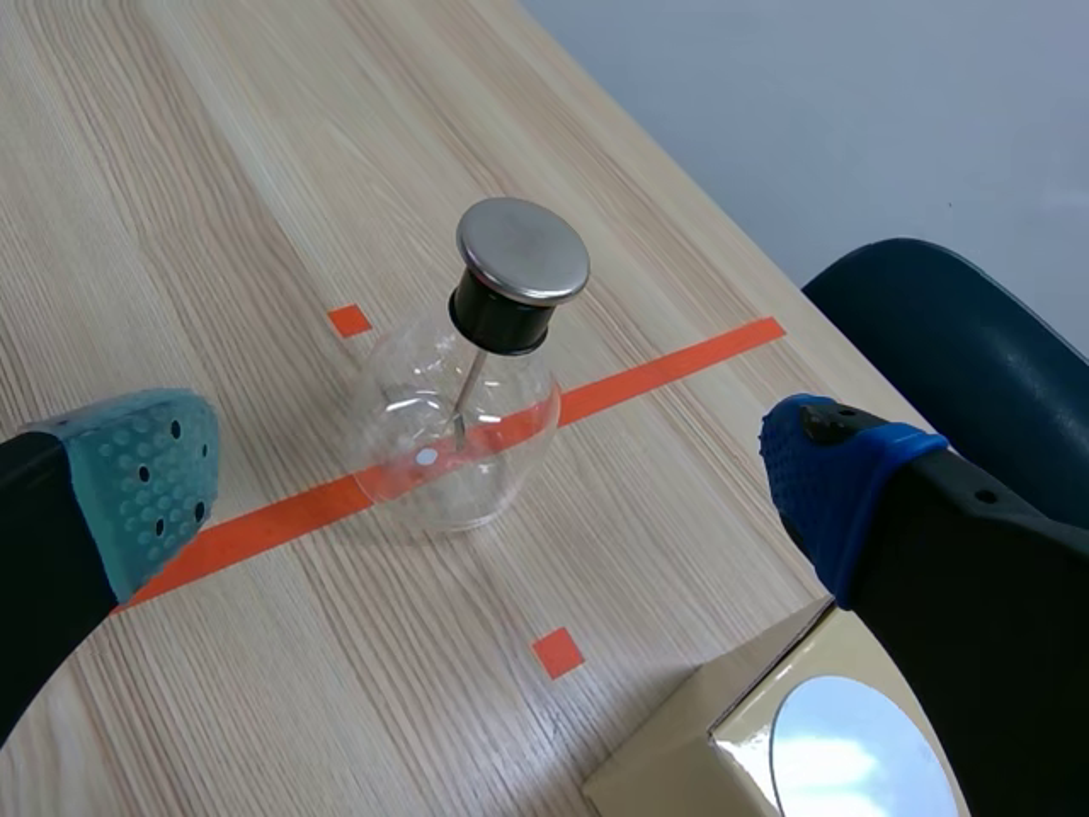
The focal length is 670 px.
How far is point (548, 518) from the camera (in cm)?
35.5
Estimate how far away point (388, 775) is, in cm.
25.9
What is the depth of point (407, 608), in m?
0.301
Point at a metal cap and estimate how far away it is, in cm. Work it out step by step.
Pixel: (516, 245)
Edge pixels: (460, 225), (585, 278)
Span in the image = sqrt((585 - 460)**2 + (278 - 225)**2) = 136 px
Real span ~ 4.8 cm
Distance = focal length * real span / span in the image = 670 * 4.8 / 136 = 23.6 cm
